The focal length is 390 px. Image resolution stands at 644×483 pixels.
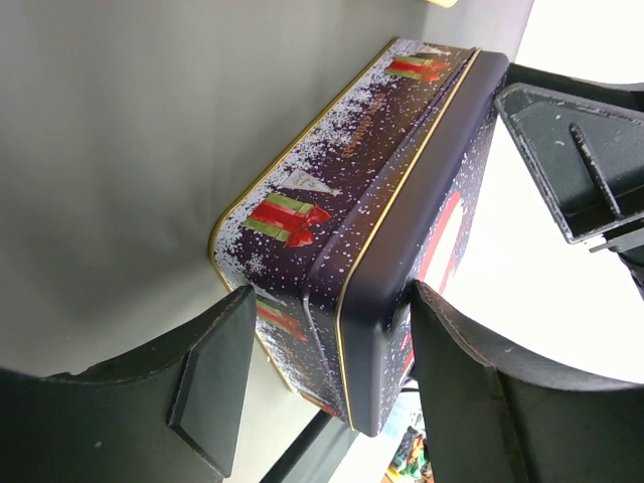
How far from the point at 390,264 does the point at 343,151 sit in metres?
0.057

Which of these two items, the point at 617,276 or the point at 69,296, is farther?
the point at 617,276

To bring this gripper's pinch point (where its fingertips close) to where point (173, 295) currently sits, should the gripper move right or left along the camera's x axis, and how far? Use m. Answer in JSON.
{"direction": "left", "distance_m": 0.049}

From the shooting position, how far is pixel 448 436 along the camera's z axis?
89mm

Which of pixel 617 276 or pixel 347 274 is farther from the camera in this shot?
pixel 617 276

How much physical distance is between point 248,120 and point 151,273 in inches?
2.28

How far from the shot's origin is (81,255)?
9.7 cm

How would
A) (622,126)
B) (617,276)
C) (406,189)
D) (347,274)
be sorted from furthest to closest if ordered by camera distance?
1. (617,276)
2. (622,126)
3. (406,189)
4. (347,274)

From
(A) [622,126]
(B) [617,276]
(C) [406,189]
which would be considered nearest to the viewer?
(C) [406,189]

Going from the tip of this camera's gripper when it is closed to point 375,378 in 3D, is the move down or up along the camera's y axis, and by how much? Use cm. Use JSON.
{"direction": "down", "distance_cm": 3.3}

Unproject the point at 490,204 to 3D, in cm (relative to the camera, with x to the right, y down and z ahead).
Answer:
(30.3, -6.3, 69.8)

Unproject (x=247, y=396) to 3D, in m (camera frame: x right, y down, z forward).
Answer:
(-0.040, 0.085, 0.214)

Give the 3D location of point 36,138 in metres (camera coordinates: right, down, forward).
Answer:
(-0.058, -0.021, 0.080)

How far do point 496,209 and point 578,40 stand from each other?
0.909 feet

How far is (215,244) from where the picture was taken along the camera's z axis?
14.0cm

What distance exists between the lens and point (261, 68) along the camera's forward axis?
0.420 ft

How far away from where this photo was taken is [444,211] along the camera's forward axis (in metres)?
0.157

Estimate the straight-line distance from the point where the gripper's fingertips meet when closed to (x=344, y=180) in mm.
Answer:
43

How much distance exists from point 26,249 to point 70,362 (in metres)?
0.037

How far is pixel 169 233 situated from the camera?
0.119 metres

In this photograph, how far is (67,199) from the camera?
0.293 feet

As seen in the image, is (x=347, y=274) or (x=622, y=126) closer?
(x=347, y=274)

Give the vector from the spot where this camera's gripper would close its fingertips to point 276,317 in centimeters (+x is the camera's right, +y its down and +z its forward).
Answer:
(-1.8, 1.1, 0.3)

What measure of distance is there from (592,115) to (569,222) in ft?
0.178

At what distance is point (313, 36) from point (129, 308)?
0.372 ft

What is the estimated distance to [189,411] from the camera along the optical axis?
7.8 centimetres

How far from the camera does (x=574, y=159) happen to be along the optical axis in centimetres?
18.7
